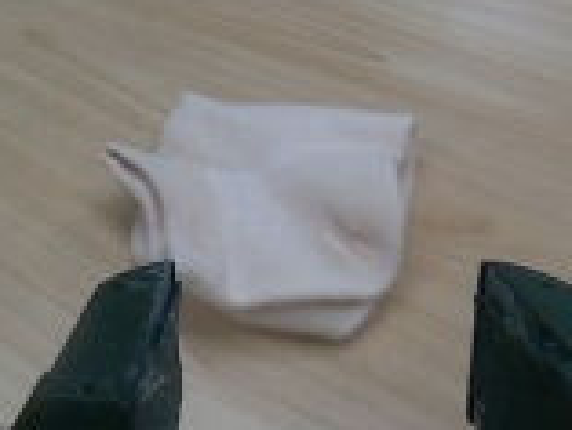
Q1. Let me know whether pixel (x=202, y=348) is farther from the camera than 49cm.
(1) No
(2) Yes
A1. 1

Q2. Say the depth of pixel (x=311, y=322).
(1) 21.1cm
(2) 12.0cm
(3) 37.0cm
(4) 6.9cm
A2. 1

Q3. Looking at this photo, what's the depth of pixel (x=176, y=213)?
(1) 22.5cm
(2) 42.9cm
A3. 1

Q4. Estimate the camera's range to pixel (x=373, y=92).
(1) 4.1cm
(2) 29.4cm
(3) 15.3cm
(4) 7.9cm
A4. 2

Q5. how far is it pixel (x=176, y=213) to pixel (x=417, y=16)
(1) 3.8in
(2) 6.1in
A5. 2

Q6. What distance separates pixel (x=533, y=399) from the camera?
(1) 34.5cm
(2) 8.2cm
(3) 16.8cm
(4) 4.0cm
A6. 2

